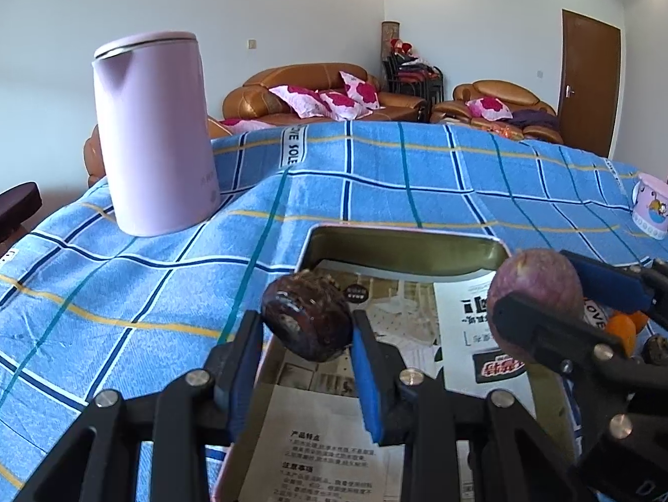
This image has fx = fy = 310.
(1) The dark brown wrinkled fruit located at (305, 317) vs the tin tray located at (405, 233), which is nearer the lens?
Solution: the dark brown wrinkled fruit
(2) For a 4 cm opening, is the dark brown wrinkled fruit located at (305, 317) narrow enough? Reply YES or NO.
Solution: YES
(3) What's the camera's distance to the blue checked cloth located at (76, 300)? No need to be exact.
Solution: 21 cm
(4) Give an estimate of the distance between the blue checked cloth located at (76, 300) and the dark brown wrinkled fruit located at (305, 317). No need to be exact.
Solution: 23 cm
